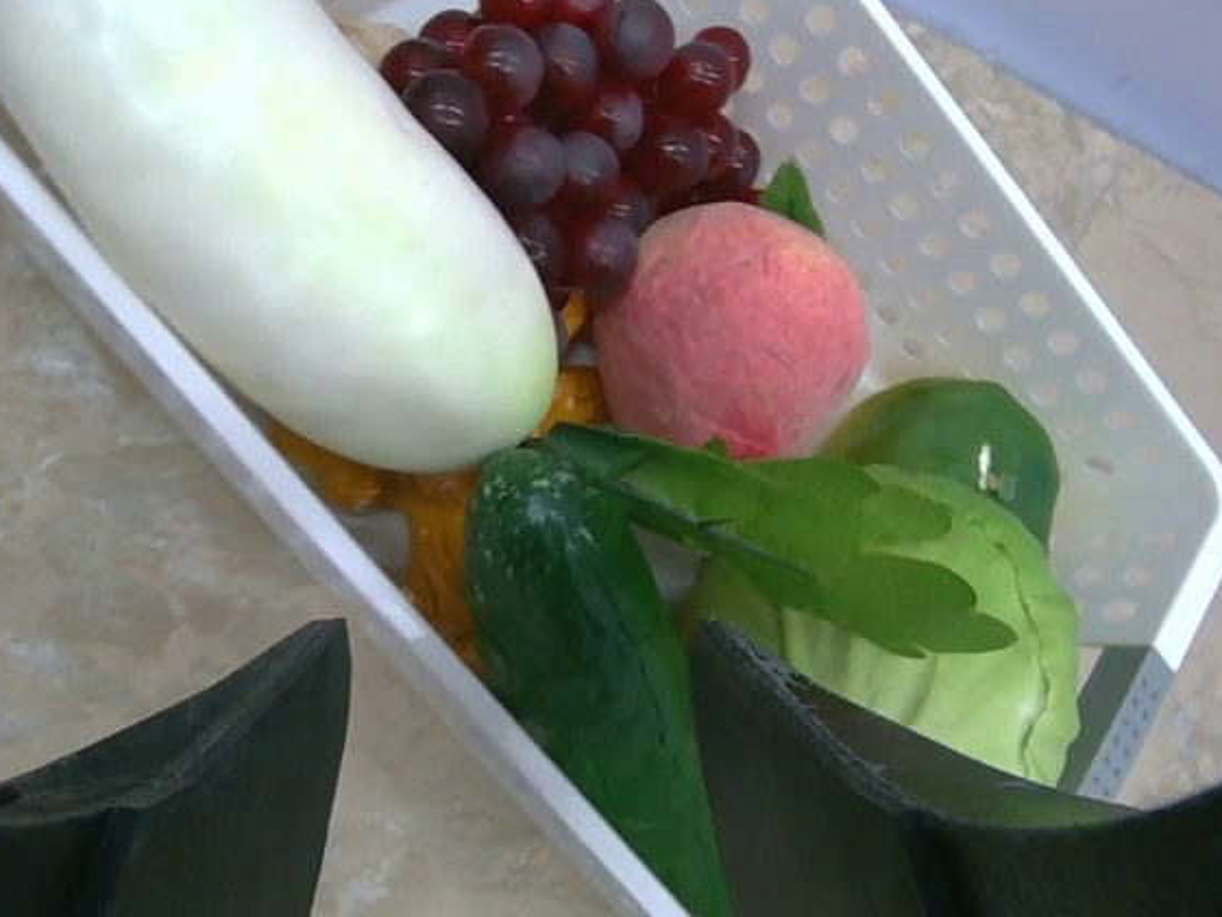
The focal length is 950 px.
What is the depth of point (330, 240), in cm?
15.5
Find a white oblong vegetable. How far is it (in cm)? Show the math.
Location: (247, 157)
Opposite edges: (114, 265), (358, 55)
Apparent size = sqrt((358 - 114)^2 + (265 - 55)^2) = 322 px
Real size: about 5.5 cm
Depth = focal length * real size / apparent size = 950 * 5.5 / 322 = 16.2 cm
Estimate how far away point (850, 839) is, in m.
0.075
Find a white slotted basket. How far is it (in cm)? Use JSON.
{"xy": [987, 262], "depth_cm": 28.3}
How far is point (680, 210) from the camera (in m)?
0.262
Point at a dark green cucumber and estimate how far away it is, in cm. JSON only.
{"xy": [584, 665], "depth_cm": 17.3}
